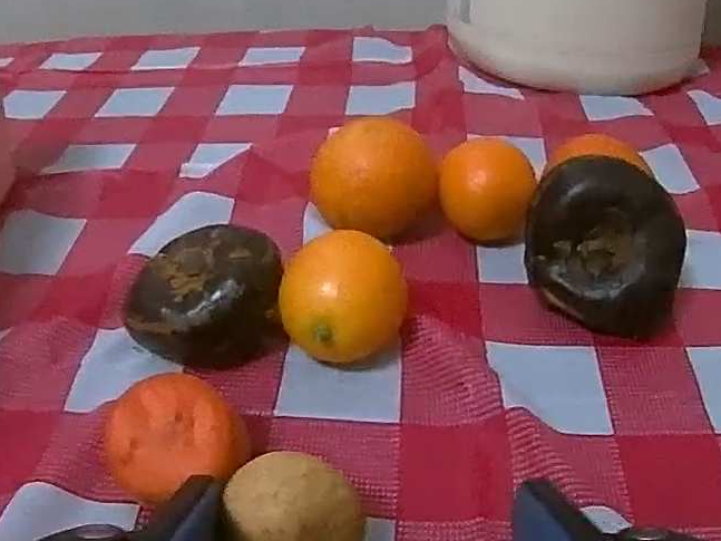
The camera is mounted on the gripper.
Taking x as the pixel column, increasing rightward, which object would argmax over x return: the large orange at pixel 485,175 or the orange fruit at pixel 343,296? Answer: The large orange.
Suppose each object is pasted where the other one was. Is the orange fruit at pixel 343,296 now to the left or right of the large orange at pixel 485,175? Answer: Right.
